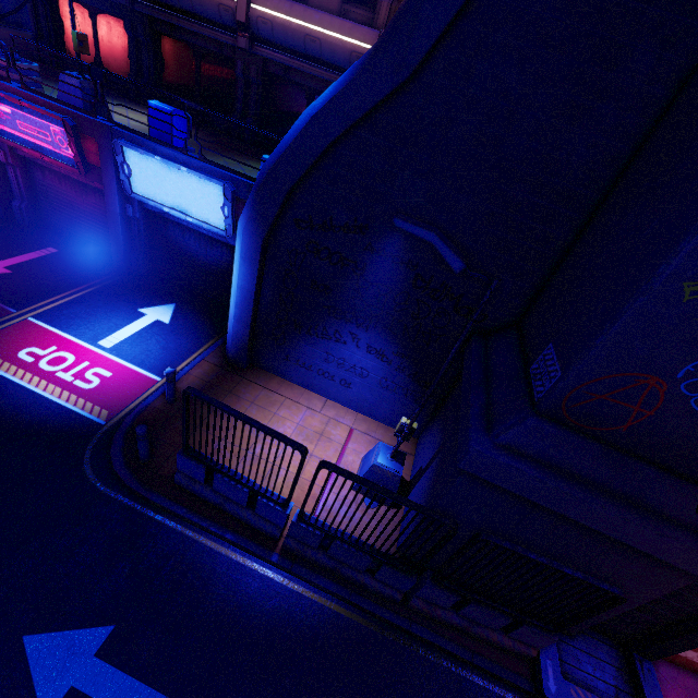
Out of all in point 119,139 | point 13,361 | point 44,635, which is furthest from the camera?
point 119,139

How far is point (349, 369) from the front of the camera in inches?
383

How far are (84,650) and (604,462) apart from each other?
833 centimetres

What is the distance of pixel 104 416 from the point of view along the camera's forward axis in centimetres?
834

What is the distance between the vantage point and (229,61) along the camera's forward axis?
548 inches

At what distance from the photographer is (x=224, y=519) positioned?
7125 millimetres

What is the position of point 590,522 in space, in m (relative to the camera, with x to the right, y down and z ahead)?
(3.54, 2.55, 5.11)

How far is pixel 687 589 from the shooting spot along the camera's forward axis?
6082 millimetres

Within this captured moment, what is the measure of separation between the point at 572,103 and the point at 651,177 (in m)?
1.81

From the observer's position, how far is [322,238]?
8000 mm

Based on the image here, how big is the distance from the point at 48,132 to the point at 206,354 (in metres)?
8.07

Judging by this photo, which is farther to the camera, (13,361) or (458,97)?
(13,361)

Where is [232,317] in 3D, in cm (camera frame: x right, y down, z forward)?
(-322, -86, 966)

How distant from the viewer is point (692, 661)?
286 inches

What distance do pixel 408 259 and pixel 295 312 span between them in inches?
132

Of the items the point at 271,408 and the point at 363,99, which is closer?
the point at 363,99

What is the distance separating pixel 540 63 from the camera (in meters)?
5.45

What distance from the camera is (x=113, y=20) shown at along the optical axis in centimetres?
1442

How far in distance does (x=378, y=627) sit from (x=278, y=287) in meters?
7.68

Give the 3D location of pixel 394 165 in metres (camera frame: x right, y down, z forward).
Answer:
(0.88, -3.57, 6.79)

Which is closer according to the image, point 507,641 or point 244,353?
point 507,641

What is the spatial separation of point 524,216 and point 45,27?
849 inches

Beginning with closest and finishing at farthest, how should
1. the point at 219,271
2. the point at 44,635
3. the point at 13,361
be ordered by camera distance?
the point at 44,635 < the point at 13,361 < the point at 219,271
